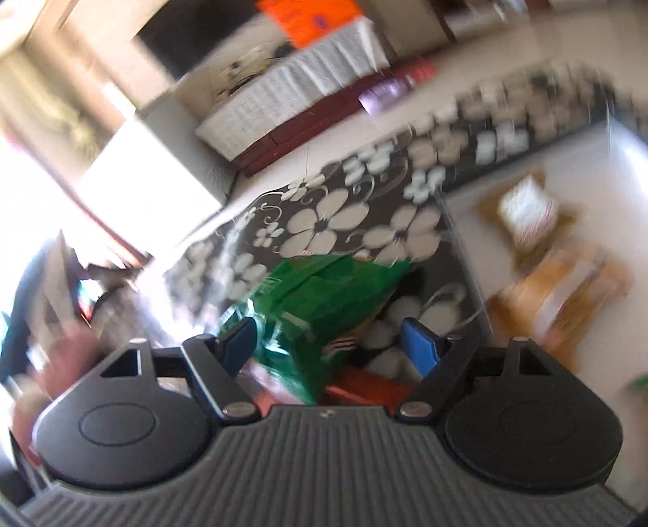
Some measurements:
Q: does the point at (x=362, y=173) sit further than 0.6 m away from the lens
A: no
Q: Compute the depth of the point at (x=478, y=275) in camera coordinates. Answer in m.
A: About 0.187 m from the camera.
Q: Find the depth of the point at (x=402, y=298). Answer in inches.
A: It's about 8.4 in away.
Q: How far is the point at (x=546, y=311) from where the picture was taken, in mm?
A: Looks like 112 mm.
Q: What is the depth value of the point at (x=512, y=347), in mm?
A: Depth: 76 mm.
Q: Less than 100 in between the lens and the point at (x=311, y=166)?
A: yes
